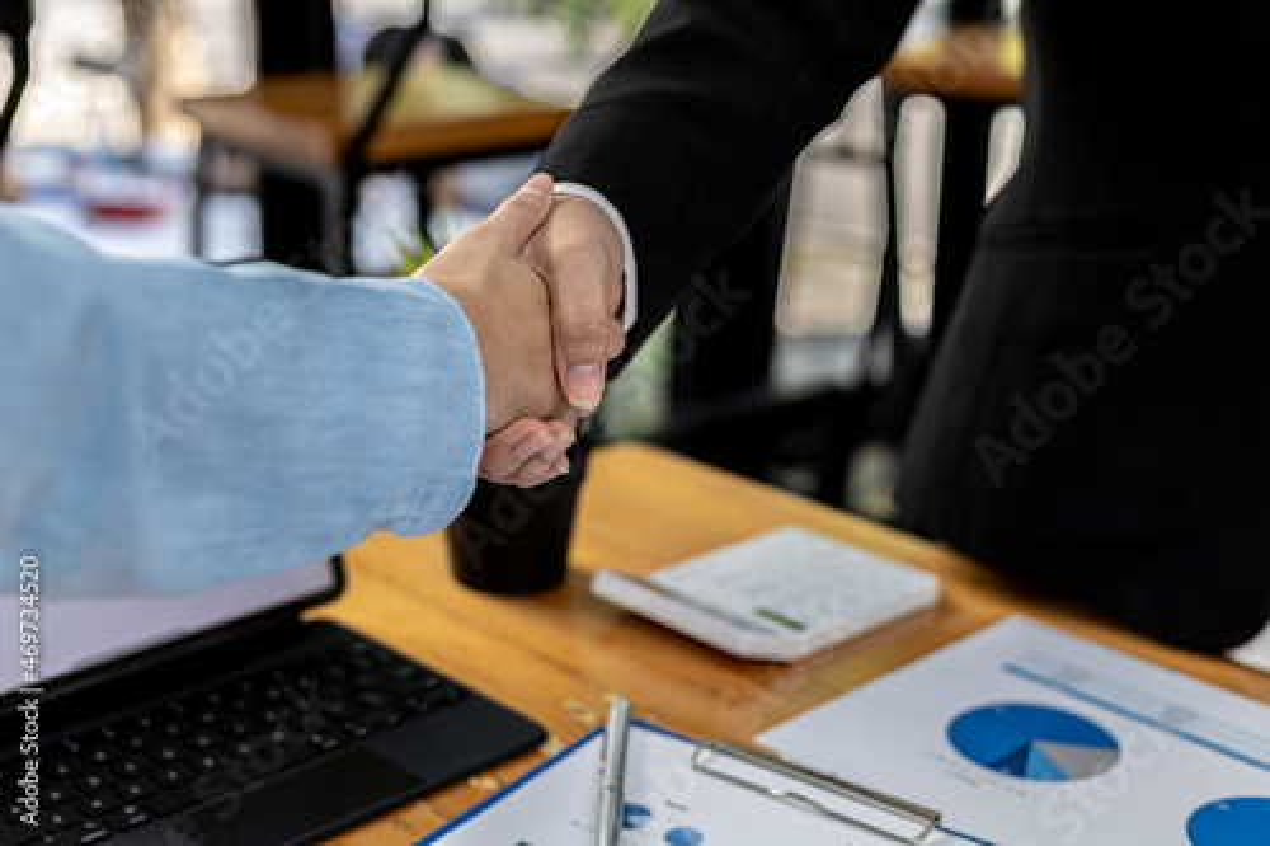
[INFO] Euclidean the white shirt cuff at (626, 247)–the black coffee cup at (516, 534): 0.2 m
[INFO] the black coffee cup at (516, 534) grasp width: 0.1 m
